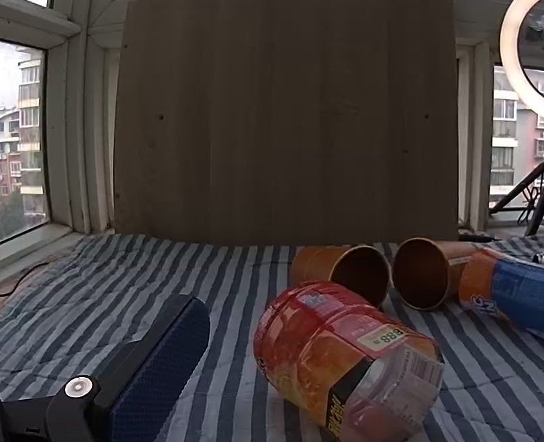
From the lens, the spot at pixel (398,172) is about 59.8cm away.
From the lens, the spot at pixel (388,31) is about 57.2cm away.
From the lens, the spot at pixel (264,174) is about 62.3cm away.
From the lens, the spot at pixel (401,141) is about 59.2cm away.
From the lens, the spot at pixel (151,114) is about 63.5cm away.
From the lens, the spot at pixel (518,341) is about 30.4cm away.
